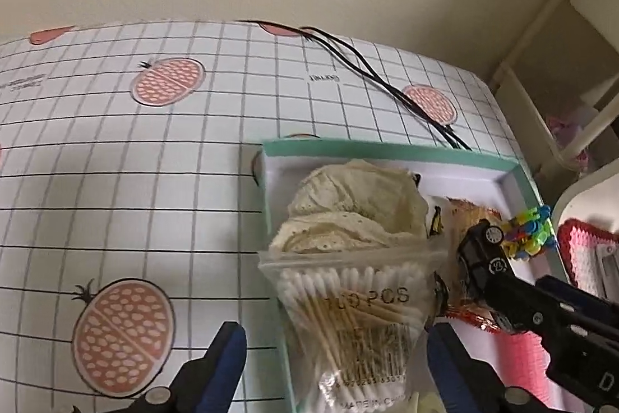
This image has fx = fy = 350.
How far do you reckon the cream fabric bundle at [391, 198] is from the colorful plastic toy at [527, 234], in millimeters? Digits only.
123
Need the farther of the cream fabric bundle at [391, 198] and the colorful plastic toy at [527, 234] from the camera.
colorful plastic toy
